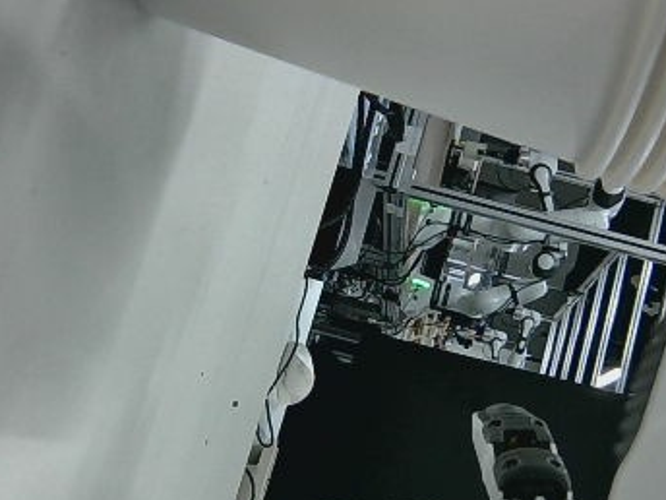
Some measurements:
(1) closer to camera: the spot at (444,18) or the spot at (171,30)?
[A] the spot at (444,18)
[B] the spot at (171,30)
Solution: [A] the spot at (444,18)
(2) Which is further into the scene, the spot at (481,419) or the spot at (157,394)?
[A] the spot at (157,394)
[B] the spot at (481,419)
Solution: [A] the spot at (157,394)
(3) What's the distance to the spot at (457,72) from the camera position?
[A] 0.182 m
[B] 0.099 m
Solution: [A] 0.182 m
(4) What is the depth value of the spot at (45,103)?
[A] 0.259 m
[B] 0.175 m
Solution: [B] 0.175 m
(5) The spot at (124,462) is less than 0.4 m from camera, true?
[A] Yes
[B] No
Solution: [A] Yes
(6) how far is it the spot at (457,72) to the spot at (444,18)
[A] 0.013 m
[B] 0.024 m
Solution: [A] 0.013 m
